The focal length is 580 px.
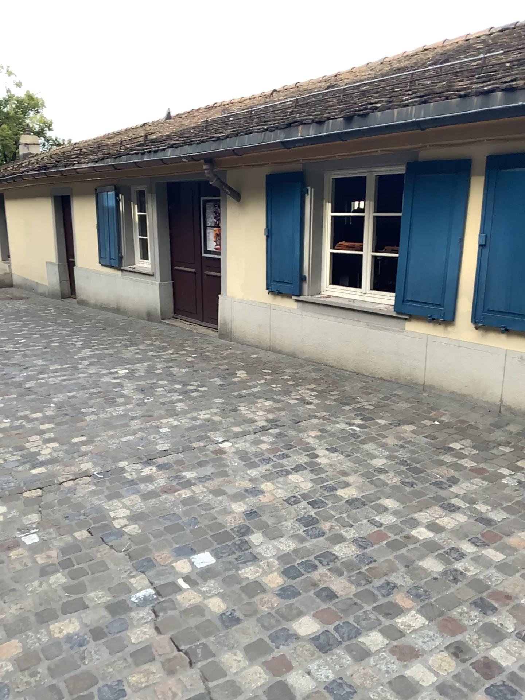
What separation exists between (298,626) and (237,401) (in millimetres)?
2802

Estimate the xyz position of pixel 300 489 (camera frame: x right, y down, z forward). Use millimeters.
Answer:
(226, 844, 3330)

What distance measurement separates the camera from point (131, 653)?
209cm

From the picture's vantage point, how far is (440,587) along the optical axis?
247 cm

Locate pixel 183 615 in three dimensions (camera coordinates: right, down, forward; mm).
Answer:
(-309, 1078, 2293)

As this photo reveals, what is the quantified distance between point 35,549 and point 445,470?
7.73 feet

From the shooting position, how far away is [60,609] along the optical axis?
232 cm

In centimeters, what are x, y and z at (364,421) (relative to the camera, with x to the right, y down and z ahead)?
(78, 60, 442)

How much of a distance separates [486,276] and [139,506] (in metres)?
2.99

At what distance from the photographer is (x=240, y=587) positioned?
247 cm

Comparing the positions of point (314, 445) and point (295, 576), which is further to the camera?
point (314, 445)

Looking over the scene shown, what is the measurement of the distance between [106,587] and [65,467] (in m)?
1.31

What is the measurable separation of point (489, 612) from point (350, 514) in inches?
34.6

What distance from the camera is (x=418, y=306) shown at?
4859mm

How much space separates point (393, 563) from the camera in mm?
2641

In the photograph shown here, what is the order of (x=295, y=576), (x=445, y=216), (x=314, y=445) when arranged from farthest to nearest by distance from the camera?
(x=445, y=216) → (x=314, y=445) → (x=295, y=576)

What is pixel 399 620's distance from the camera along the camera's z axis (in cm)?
227

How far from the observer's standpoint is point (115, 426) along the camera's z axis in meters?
4.34

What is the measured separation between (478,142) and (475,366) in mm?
1664

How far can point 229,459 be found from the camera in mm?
3742

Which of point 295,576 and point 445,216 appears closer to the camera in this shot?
point 295,576

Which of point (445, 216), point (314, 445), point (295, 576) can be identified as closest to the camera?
point (295, 576)
